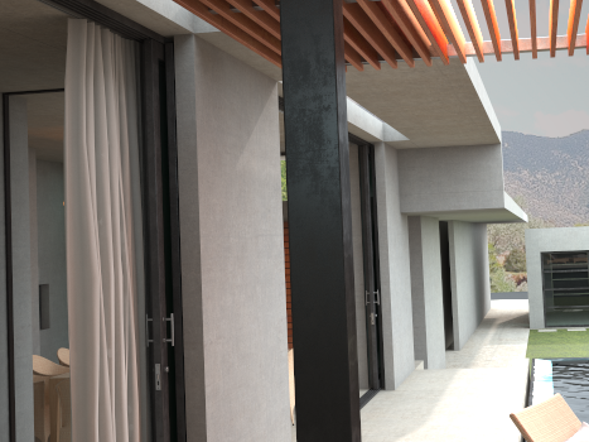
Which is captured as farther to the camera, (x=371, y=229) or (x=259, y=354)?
(x=371, y=229)

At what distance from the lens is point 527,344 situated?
87.7 ft

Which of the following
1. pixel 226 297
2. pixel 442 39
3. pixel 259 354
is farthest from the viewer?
pixel 259 354

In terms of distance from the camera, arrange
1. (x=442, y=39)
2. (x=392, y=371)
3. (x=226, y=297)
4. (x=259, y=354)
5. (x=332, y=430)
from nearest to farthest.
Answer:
(x=332, y=430)
(x=442, y=39)
(x=226, y=297)
(x=259, y=354)
(x=392, y=371)

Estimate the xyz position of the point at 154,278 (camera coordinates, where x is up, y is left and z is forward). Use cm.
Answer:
(-33, 82, 659)

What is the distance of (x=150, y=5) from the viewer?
5.99 metres

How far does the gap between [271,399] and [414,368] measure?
8.92 metres

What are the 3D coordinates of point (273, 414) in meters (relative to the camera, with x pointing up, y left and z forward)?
(-1.41, 0.16, 8.28)

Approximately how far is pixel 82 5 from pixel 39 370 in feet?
24.0

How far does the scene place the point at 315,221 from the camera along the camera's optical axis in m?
2.46

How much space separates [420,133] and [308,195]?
11.5 m

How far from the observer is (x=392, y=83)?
9.29m

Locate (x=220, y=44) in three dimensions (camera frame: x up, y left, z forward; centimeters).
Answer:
(114, 48, 716)

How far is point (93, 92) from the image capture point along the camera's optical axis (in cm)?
628

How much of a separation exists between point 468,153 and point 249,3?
11019 mm

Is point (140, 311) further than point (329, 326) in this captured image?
Yes

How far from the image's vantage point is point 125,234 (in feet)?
21.4

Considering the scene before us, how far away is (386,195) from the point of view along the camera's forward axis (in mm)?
14836

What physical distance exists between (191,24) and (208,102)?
548mm

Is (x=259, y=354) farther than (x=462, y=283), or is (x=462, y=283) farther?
(x=462, y=283)

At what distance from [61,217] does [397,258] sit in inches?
193

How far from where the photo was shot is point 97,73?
628 cm

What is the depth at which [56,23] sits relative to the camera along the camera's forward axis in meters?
6.29
